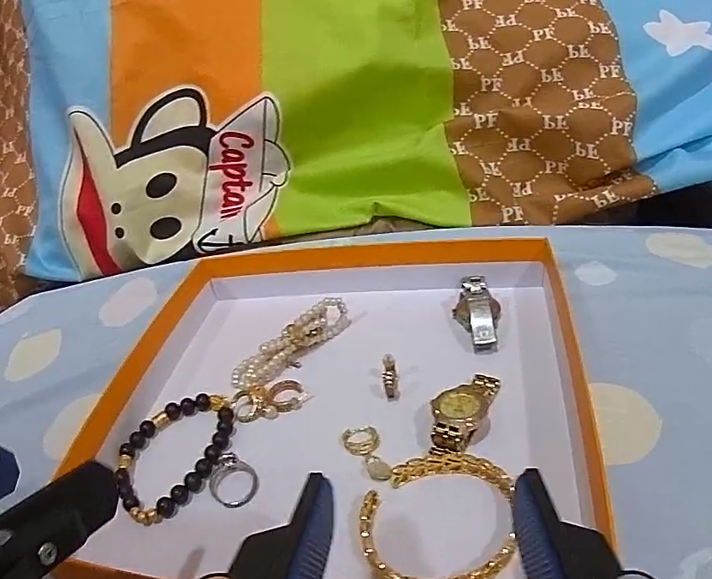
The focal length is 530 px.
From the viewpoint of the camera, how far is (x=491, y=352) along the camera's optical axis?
9.62 inches

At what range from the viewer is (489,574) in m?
0.15

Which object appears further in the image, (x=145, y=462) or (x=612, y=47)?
(x=612, y=47)

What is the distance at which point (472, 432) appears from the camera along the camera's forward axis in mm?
198

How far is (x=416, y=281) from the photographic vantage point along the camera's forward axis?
29.3cm

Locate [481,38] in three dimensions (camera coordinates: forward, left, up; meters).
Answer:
(0.388, -0.094, 0.206)

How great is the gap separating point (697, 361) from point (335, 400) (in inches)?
6.80

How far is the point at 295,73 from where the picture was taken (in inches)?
15.31

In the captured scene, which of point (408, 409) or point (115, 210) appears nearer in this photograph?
point (408, 409)

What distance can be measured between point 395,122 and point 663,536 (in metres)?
0.34

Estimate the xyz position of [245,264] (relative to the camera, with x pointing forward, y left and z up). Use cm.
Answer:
(31.6, 6.7, 1.6)

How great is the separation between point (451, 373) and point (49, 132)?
1.369ft

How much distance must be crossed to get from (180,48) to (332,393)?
322mm

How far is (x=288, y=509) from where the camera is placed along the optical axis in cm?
19.0

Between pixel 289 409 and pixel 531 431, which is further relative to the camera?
pixel 289 409

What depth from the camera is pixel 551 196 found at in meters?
0.37

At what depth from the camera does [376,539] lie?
17.2 centimetres
